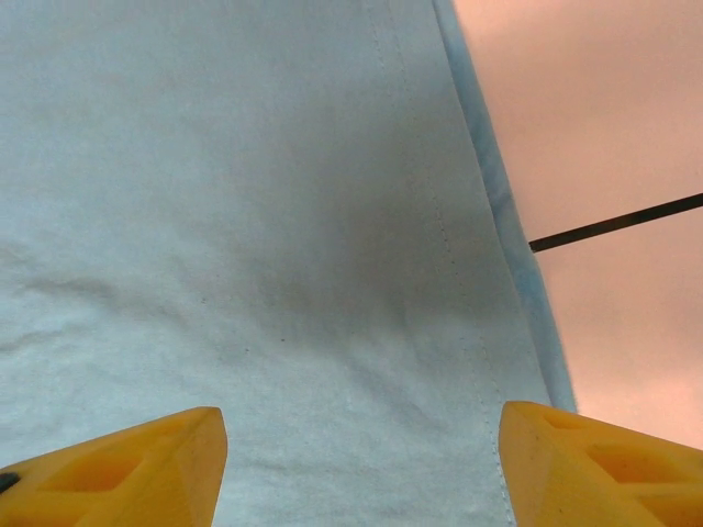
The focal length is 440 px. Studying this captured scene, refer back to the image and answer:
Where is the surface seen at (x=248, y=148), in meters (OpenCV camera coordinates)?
(-0.038, -0.044, 0.161)

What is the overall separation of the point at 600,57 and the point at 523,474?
131 mm

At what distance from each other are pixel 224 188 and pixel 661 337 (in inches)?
6.14

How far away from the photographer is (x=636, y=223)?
0.137m

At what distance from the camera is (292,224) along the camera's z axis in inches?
6.17

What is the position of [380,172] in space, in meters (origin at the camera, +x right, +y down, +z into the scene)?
(0.010, -0.033, 0.151)

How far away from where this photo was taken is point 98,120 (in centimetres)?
17.3

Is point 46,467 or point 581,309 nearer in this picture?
point 46,467

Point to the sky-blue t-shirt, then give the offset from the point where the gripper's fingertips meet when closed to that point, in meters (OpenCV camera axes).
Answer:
[220, 165], offset (-0.051, -0.073, 0.070)

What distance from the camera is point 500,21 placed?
145mm

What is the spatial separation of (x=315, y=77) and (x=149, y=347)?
0.119 meters

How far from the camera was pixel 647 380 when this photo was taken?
0.443 feet

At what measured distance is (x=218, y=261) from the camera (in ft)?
0.530

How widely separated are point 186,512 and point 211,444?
14 millimetres

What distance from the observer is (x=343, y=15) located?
15.5 cm

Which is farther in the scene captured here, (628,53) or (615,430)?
(628,53)

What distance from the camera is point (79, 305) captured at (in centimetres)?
17.2

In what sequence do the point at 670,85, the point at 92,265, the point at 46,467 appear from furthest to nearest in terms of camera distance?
the point at 92,265 > the point at 670,85 > the point at 46,467
